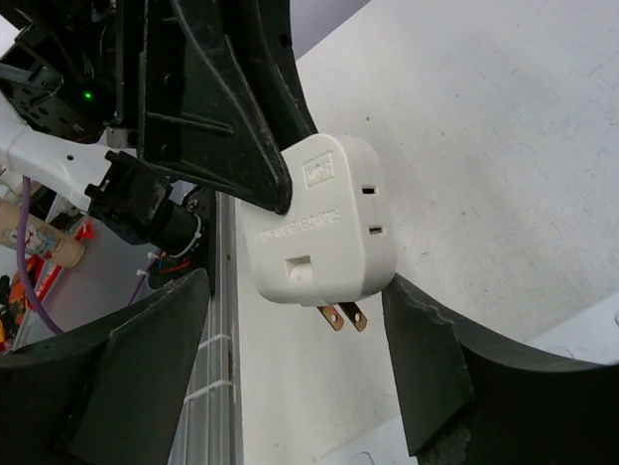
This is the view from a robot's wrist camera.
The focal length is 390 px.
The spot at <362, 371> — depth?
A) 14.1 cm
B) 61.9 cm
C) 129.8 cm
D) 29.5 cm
D
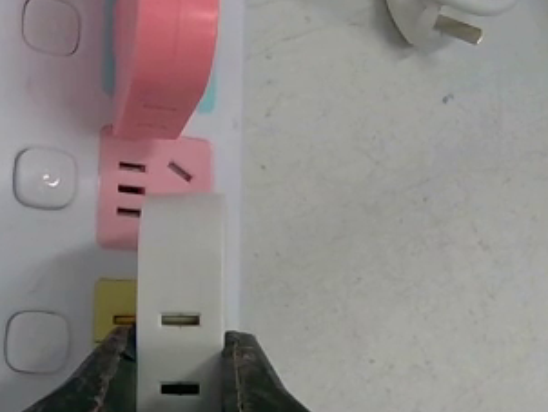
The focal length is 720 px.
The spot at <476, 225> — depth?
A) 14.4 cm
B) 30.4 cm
B
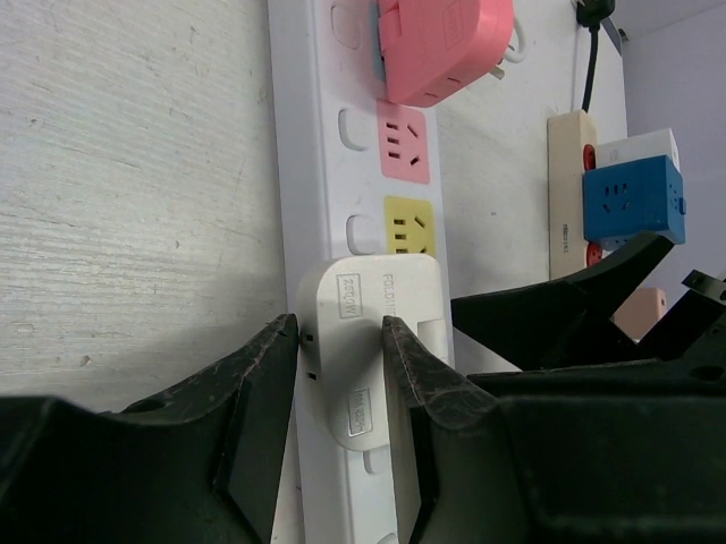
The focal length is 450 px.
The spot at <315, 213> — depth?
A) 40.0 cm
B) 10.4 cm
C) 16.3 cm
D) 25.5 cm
C
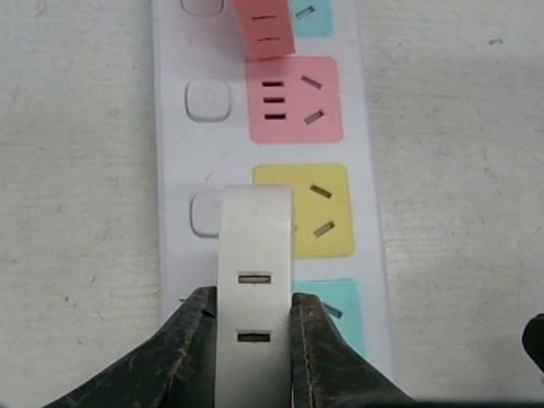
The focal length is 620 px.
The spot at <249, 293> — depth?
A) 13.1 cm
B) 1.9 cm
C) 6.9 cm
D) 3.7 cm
A
